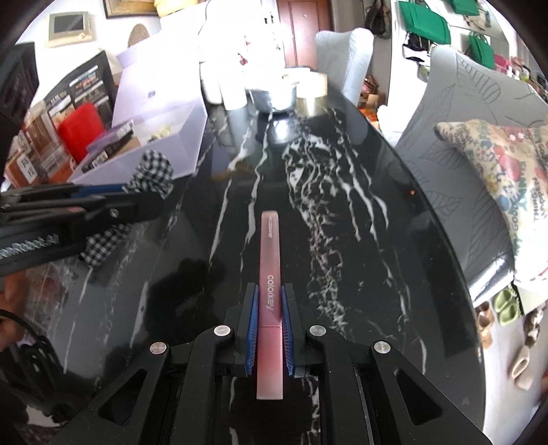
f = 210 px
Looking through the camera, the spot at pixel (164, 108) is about 33.9 centimeters away.
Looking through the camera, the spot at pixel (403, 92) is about 127.8 centimeters away.
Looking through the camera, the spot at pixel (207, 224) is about 18.5 centimeters away.
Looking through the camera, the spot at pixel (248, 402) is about 9.5 centimeters away.
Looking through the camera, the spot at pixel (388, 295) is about 12.5 centimeters away.
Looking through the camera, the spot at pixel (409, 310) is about 11.5 centimeters away.
